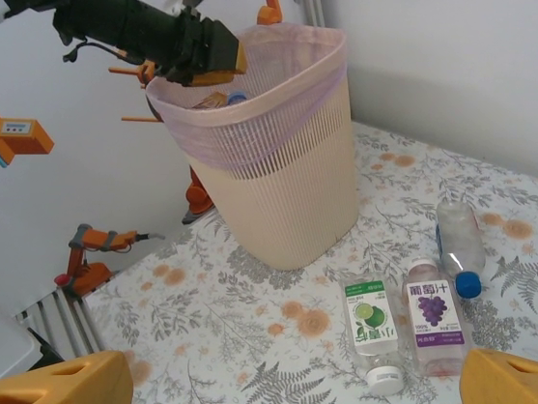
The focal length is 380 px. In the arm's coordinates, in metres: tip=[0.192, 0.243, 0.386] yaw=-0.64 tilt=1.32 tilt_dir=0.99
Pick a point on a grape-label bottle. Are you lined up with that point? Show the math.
Grape-label bottle: pixel (433, 319)
Spot straight below the gripper: below the image
Offset right in the image ≈ 0.093 m
Offset up in the image ≈ 0.226 m
Image right, in the arm's axes = (cos(yaw), sin(yaw)) = (cos(-0.64), sin(-0.64)) = (0.802, -0.597)
Image up, in the arm's axes = (-sin(yaw), cos(yaw)) = (0.597, 0.802)
Move = offset right × image right + offset up × image up = 0.093 × (0.802, -0.597) + 0.226 × (0.597, 0.802) = (0.210, 0.126) m
Goal = tip + move = (0.192, 0.243) + (0.210, 0.126) = (0.402, 0.369) m
Distance to move = √(0.210² + 0.126²) = 0.245 m
Lined up (within 0.02 m)? 0.245 ≥ 0.02, so no
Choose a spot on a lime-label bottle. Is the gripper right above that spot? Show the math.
Lime-label bottle: pixel (370, 324)
Spot straight below the gripper: below the image
Offset right in the image ≈ 0.018 m
Offset up in the image ≈ 0.232 m
Image right, in the arm's axes = (cos(yaw), sin(yaw)) = (cos(-0.64), sin(-0.64)) = (0.802, -0.597)
Image up, in the arm's axes = (-sin(yaw), cos(yaw)) = (0.597, 0.802)
Move = offset right × image right + offset up × image up = 0.018 × (0.802, -0.597) + 0.232 × (0.597, 0.802) = (0.153, 0.175) m
Goal = tip + move = (0.192, 0.243) + (0.153, 0.175) = (0.345, 0.418) m
Distance to move = √(0.153² + 0.175²) = 0.232 m
Lined up (within 0.02 m)? 0.232 ≥ 0.02, so no
